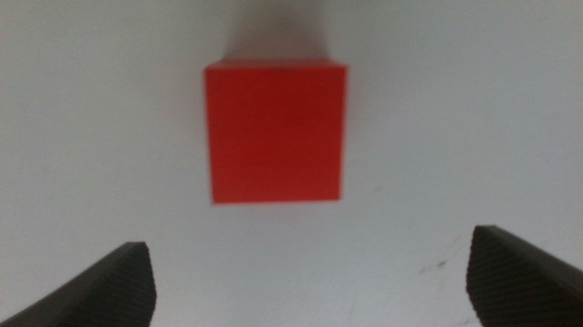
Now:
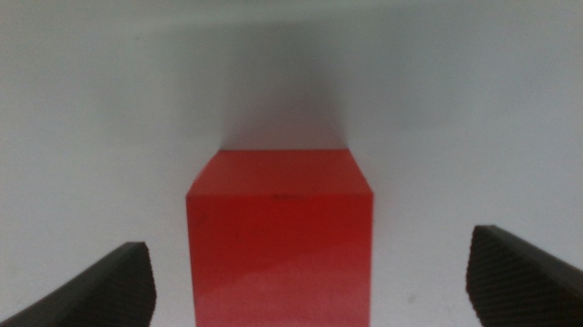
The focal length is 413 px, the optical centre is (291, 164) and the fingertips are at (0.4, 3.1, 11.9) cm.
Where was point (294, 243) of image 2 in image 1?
[285, 109]
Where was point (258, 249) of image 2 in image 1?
[257, 113]
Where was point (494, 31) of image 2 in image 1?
out of view
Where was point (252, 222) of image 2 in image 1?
[253, 91]
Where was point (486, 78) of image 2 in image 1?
out of view
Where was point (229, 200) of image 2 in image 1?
[236, 73]
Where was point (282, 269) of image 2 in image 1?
[275, 135]
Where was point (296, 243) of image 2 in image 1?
[287, 109]
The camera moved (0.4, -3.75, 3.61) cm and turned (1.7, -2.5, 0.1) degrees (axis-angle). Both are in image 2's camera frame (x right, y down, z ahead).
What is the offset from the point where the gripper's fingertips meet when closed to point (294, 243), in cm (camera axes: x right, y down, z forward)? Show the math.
Same point in image 1: (285, 109)
Lens distortion: small
Corrected for the turn = (285, 109) rotated by (-1.7, 2.5, -0.1) degrees = (303, 121)
Shift in y = 121 − 243 = -122 px
Pixels from centre = 121 − 164 = -43 px
Depth = (focal length × move down − pixels from centre × move ahead) / shift = (413 × (-3.75) − (-43) × 3.61) / (-122) = (-1548.75 − (-155.23)) / (-122) = -1393.52 / (-122) = 11.4 cm
Right of the camera = (x − centre x) × depth / focal length = (294 − 291) × 11.4 / 413 = 0.1 cm
Down from the camera = (y − centre y) × depth / focal length = (243 − 164) × 11.4 / 413 = 2.2 cm
Offset = (right, down, depth) − fingertips = (0.1, 2.2, 11.4) − (0.4, 3.1, 11.9) = (-0.3, -0.9, -0.5) cm
Would closing now pinch that exact spot? maybe
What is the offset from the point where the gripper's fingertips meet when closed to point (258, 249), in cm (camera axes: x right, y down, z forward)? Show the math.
Same point in image 1: (257, 113)
Lens distortion: small
Corrected for the turn = (257, 113) rotated by (-1.7, 2.5, -0.1) degrees = (275, 126)
Shift in y = 126 − 249 = -123 px
Pixels from centre = 126 − 164 = -38 px
Depth = (focal length × move down − pixels from centre × move ahead) / shift = (413 × (-3.75) − (-38) × 3.61) / (-123) = (-1548.75 − (-137.18)) / (-123) = -1411.57 / (-123) = 11.5 cm
Right of the camera = (x − centre x) × depth / focal length = (258 − 291) × 11.5 / 413 = -0.9 cm
Down from the camera = (y − centre y) × depth / focal length = (249 − 164) × 11.5 / 413 = 2.4 cm
Offset = (right, down, depth) − fingertips = (-0.9, 2.4, 11.5) − (0.4, 3.1, 11.9) = (-1.3, -0.7, -0.4) cm
Would closing now pinch that exact spot? yes
